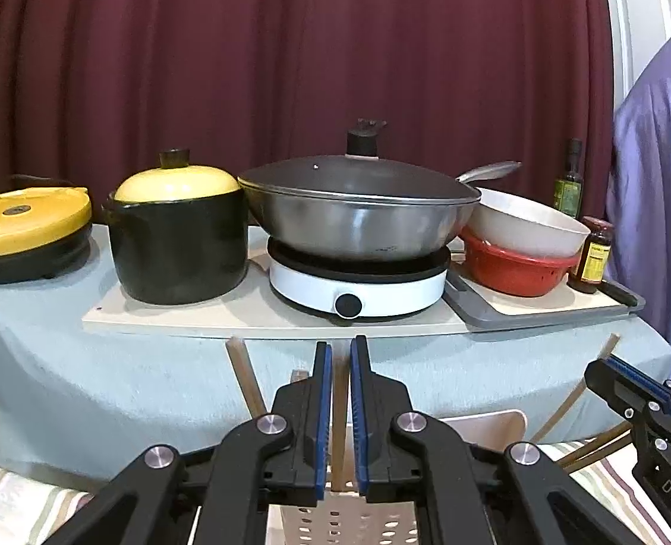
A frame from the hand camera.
Prompt: How much farther than point (393, 544) is the red colander at (514, 266) from the camera?
Response: roughly 11 inches

Prompt: So how far is the red colander at (514, 266) from the grey tray at (550, 311)?
Response: roughly 4 inches

Prompt: which one is more distant the lidded wok at (359, 213) or the black pot at (177, 236)
Response: the black pot

Prompt: From the camera's point of view, which is nearer: the perforated beige caddy at (353, 539) or the white hotplate at (359, 287)?
Response: the perforated beige caddy

